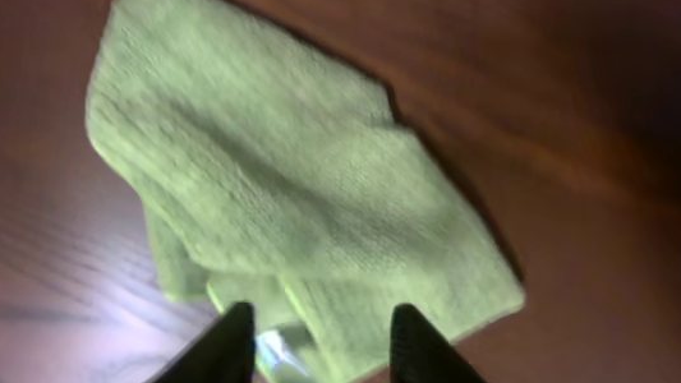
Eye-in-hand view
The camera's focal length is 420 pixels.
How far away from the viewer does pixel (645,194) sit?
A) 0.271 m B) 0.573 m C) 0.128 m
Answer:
A) 0.271 m
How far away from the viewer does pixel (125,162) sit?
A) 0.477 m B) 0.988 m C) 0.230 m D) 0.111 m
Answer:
C) 0.230 m
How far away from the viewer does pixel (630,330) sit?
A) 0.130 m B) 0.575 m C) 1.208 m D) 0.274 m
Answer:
D) 0.274 m
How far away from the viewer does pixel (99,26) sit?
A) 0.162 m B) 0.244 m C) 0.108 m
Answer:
B) 0.244 m
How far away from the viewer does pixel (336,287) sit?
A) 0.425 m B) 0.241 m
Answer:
B) 0.241 m
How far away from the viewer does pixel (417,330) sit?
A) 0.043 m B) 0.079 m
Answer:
B) 0.079 m
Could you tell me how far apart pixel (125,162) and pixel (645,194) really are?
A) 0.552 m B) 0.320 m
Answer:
B) 0.320 m
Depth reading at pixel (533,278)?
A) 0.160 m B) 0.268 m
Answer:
B) 0.268 m
